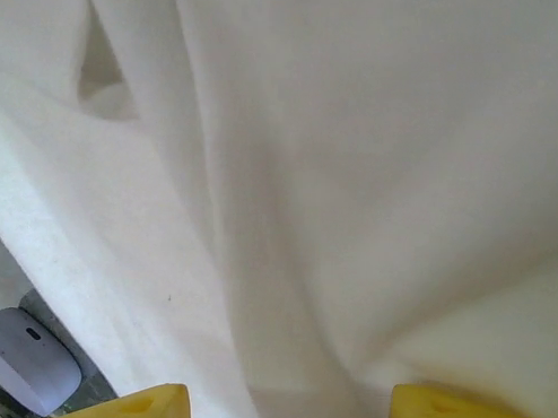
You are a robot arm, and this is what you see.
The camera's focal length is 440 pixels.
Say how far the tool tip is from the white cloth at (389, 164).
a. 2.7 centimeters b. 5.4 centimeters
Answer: b.
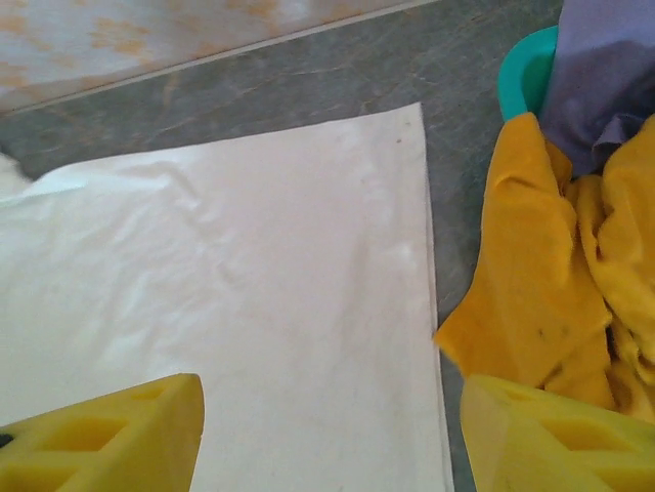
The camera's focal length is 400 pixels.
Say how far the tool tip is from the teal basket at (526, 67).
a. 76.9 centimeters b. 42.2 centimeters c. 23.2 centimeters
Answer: c.
